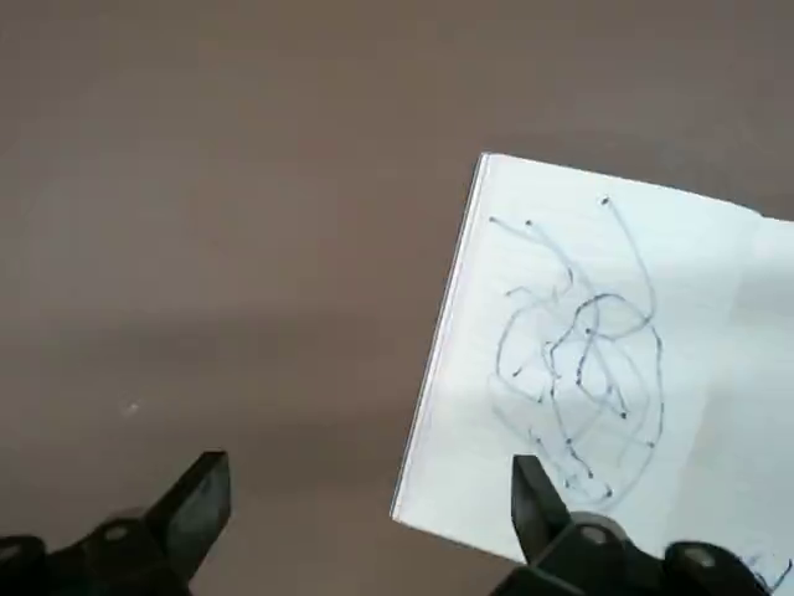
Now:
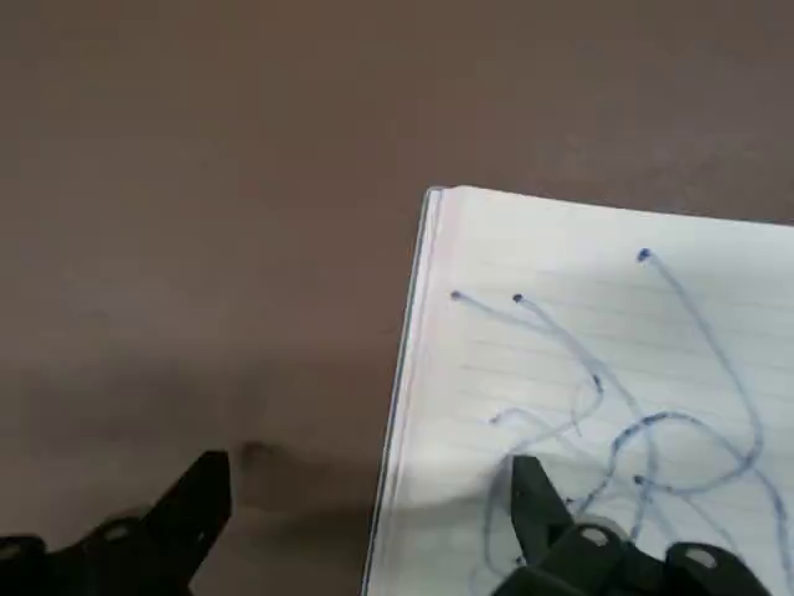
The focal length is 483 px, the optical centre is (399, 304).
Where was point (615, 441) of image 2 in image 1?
[578, 309]
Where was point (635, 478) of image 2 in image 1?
[586, 330]
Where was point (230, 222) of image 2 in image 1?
[358, 167]
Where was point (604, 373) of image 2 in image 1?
[575, 269]
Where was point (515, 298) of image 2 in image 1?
[527, 223]
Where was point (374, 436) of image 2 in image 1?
[438, 300]
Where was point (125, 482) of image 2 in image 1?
[288, 321]
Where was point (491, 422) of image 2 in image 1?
[506, 294]
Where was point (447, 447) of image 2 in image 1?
[480, 307]
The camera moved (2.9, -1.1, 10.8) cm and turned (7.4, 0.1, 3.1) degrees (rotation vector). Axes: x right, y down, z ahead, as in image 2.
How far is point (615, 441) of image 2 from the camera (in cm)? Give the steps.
In image 1: (578, 309)
Lens distortion: small
Without the rotation = (578, 309) rotated by (-7.4, -0.1, -3.1) degrees = (580, 362)
Parallax in y = 362 − 441 = -79 px
Pixels from centre = 362 − 304 = 58 px
Depth = (focal length × move down − pixels from centre × move ahead) / parallax = (483 × (-1.1) − 58 × 10.8) / (-79) = (-531.3 − 626.4) / (-79) = -1157.7 / (-79) = 14.7 cm
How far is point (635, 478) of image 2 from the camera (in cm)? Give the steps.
In image 1: (586, 330)
Lens distortion: small
Without the rotation = (586, 330) rotated by (-7.4, -0.1, -3.1) degrees = (591, 383)
Parallax in y = 383 − 478 = -95 px
Pixels from centre = 383 − 304 = 79 px
Depth = (focal length × move down − pixels from centre × move ahead) / parallax = (483 × (-1.1) − 79 × 10.8) / (-95) = (-531.3 − 853.2) / (-95) = -1384.5 / (-95) = 14.6 cm
